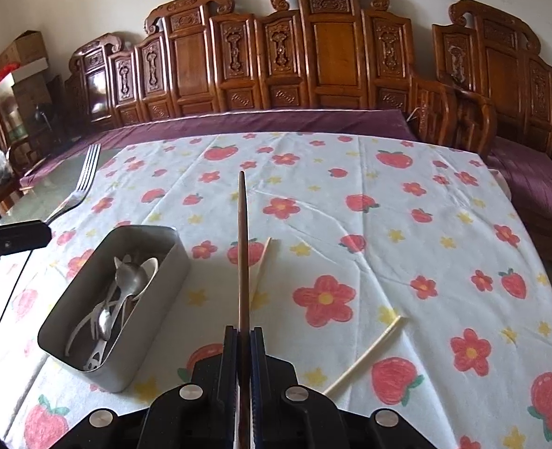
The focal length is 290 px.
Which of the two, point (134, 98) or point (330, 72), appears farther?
point (134, 98)

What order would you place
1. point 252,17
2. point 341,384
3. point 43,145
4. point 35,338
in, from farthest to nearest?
point 43,145 > point 252,17 > point 35,338 > point 341,384

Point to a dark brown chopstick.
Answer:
(242, 239)

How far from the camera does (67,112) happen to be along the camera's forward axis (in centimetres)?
154.3

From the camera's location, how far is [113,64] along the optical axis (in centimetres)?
134.0

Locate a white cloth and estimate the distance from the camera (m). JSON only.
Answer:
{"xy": [385, 230], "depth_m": 0.388}

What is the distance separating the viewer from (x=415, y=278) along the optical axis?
1.040ft

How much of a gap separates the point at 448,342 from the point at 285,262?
0.217 metres

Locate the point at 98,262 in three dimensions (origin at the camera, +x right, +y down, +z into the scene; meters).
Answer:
(-0.237, 0.045, 0.331)

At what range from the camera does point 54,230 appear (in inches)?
19.35

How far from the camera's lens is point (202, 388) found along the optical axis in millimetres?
72

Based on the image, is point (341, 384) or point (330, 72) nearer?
point (341, 384)

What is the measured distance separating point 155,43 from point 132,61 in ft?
0.620

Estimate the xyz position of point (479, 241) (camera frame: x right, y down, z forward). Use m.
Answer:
(0.308, 0.013, 0.355)

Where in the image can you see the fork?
(81, 183)

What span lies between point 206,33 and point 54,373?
1.472 meters

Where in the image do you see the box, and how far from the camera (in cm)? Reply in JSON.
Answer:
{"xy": [81, 352], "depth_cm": 25.8}

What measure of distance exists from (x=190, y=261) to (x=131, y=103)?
1501 millimetres

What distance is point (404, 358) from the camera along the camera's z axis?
0.241m

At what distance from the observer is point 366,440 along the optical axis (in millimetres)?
59

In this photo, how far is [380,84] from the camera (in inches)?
43.24
